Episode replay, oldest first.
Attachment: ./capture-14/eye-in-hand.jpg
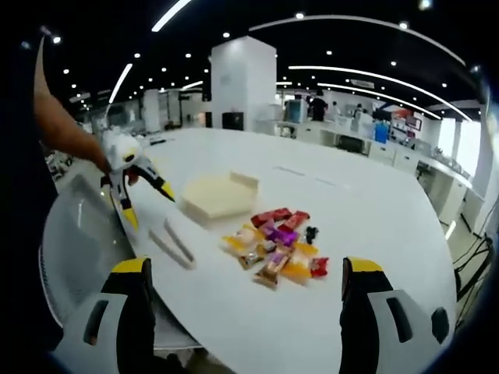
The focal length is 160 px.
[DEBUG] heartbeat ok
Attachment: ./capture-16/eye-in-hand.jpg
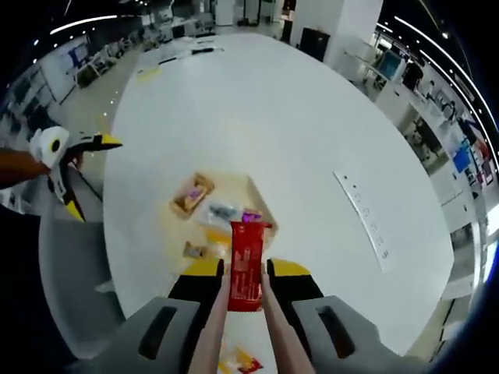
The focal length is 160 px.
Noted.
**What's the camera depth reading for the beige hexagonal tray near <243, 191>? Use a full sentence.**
Looking through the camera, the beige hexagonal tray near <243, 191> is about 0.33 m away.

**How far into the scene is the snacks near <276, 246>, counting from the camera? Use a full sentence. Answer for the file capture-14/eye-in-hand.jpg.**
The camera is separated from the snacks near <276, 246> by 0.28 m.

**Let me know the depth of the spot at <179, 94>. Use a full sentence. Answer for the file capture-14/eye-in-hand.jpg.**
The spot at <179, 94> appears at a camera distance of 5.08 m.

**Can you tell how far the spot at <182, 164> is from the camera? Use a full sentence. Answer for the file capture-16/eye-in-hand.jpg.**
The spot at <182, 164> lies at roughly 0.36 m from the camera.

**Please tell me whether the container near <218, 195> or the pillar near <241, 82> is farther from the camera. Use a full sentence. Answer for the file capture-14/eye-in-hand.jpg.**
Measured from the camera, the farther of the container near <218, 195> and the pillar near <241, 82> is the pillar.

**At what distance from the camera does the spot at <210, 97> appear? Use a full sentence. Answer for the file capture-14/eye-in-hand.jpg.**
The z-distance from the camera to the spot at <210, 97> is 3.41 m.

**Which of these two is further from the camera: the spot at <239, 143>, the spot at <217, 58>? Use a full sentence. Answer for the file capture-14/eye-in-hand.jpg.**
Of the spot at <239, 143> and the spot at <217, 58>, the more distant from the viewpoint is the spot at <217, 58>.

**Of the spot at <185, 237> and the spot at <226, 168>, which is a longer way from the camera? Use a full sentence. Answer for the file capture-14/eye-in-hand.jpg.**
When the spot at <185, 237> and the spot at <226, 168> are compared by camera distance, the farther is the spot at <226, 168>.

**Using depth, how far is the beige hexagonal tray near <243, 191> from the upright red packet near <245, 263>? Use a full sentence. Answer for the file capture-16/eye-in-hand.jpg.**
The distance from the beige hexagonal tray near <243, 191> to the upright red packet near <245, 263> is 0.21 m.

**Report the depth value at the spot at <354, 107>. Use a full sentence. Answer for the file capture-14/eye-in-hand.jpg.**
The z-distance from the camera to the spot at <354, 107> is 4.91 m.

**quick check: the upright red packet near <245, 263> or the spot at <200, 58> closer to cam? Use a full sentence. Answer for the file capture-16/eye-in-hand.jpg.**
Measured from the camera, the closer of the upright red packet near <245, 263> and the spot at <200, 58> is the upright red packet near <245, 263>.

